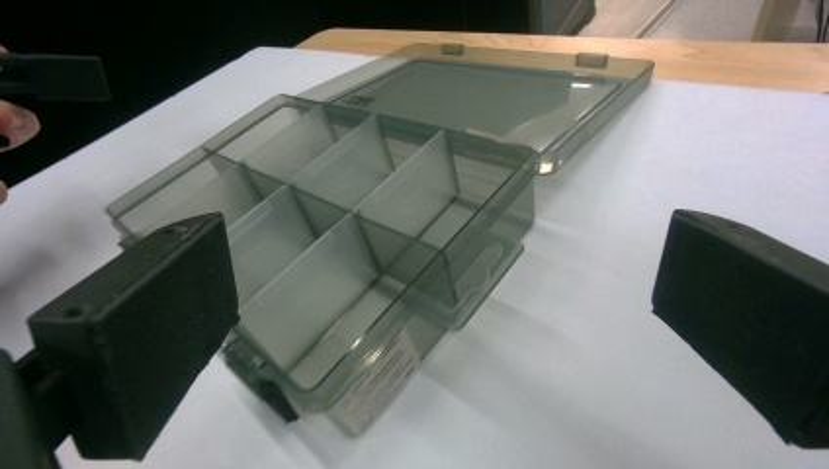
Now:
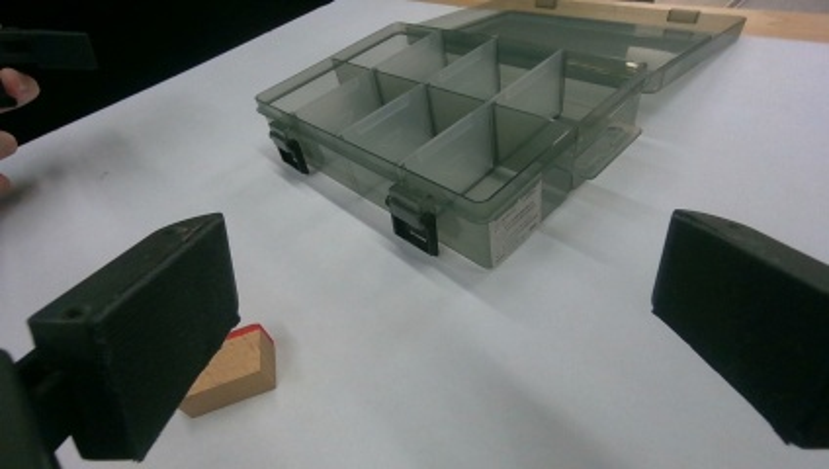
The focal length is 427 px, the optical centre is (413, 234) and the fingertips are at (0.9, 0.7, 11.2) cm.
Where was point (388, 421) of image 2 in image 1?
out of view
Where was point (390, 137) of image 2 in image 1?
[253, 253]
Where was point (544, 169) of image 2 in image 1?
[405, 315]
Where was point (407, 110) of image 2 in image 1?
[273, 216]
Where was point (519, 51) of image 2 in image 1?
[404, 129]
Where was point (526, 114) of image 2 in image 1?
[390, 231]
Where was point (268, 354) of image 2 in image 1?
out of view
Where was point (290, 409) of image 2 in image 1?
out of view
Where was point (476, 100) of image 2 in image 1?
[338, 210]
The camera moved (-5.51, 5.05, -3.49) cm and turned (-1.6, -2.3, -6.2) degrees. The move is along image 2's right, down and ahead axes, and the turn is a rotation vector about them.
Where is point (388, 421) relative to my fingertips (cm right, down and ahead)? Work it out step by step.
Match in image 1: out of view, so can't triangulate
Depth ≈ 15.0 cm
Right of the camera = (x - centre x) × depth / focal length = (388 - 413) × 15.0 / 427 = -0.9 cm
Down from the camera = (y - centre y) × depth / focal length = (421 - 234) × 15.0 / 427 = 6.6 cm
Offset = (right, down, depth) - fingertips = (-0.9, 6.6, 15.0) - (0.9, 0.7, 11.2) = (-1.8, 5.9, 3.8) cm
Between the fingers? no
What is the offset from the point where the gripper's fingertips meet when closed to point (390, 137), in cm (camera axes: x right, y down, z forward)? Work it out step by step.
Match in image 1: (253, 253)
Lens distortion: small
Corrected for the turn = (253, 253) rotated by (1.6, 2.3, 6.2) degrees = (272, 225)
Parallax in x = 272 - 390 = -118 px
Pixels from centre = 272 - 413 = -141 px
Depth = (focal length × move right - pixels from centre × move ahead) / parallax = (427 × (-5.51) - (-141) × (-3.49)) / (-118) = (-2352.77 - 492.09) / (-118) = -2844.86 / (-118) = 24.1 cm
Right of the camera = (x - centre x) × depth / focal length = (390 - 413) × 24.1 / 427 = -1.3 cm
Down from the camera = (y - centre y) × depth / focal length = (137 - 234) × 24.1 / 427 = -5.5 cm
Offset = (right, down, depth) - fingertips = (-1.3, -5.5, 24.1) - (0.9, 0.7, 11.2) = (-2.2, -6.2, 12.9) cm
Between the fingers? no
